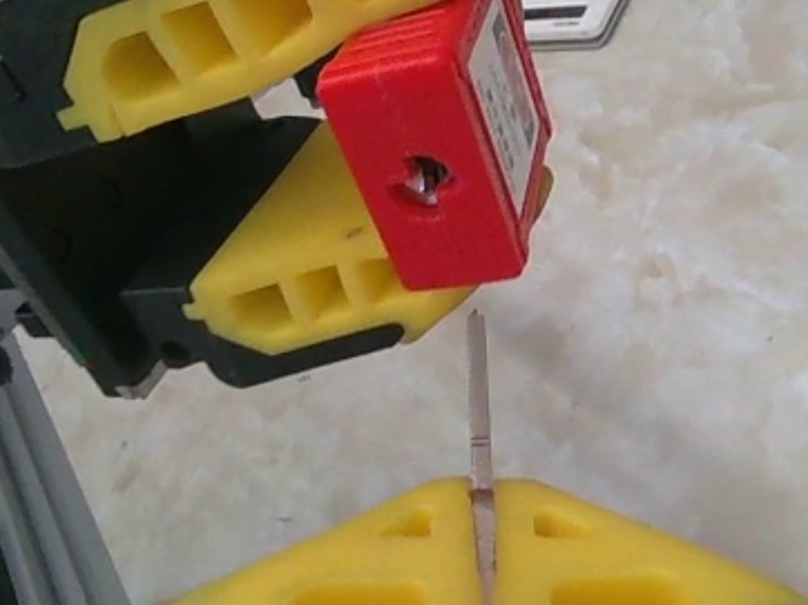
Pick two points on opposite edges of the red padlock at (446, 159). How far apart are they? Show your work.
Actual size ~ 4.1 cm
Endpoints: (411, 15), (477, 284)
Size in pixels = sqrt((477 - 411)**2 + (284 - 15)**2) = 277 px
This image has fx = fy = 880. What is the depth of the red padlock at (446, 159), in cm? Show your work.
Depth = focal length * actual size / size in pixels = 880 * 4.1 / 277 = 13.0 cm
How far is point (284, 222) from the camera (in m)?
0.161
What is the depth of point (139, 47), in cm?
13.6
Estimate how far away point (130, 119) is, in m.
0.136
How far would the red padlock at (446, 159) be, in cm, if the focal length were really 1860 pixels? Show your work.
Depth = focal length * actual size / size in pixels = 1860 * 4.1 / 277 = 27.5 cm
